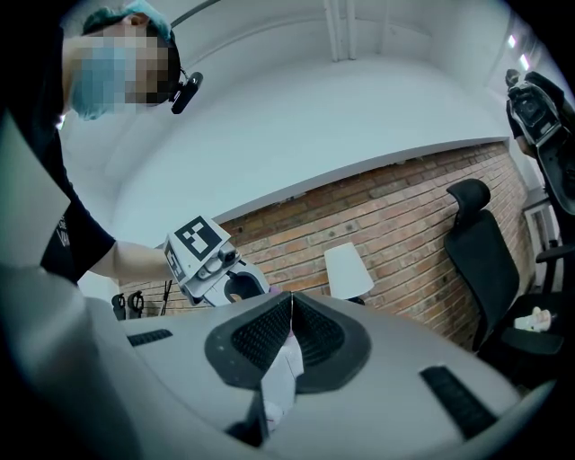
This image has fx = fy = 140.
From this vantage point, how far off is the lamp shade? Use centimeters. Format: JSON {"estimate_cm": 41.8}
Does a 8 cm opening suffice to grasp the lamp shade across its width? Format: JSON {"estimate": false}
